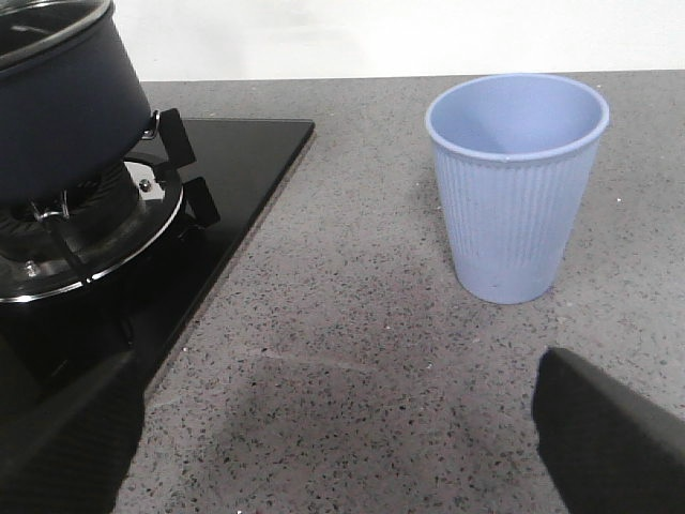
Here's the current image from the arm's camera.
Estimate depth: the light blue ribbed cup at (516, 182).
around 232 mm

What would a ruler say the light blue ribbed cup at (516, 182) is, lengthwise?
around 121 mm

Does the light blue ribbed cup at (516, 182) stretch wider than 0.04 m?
yes

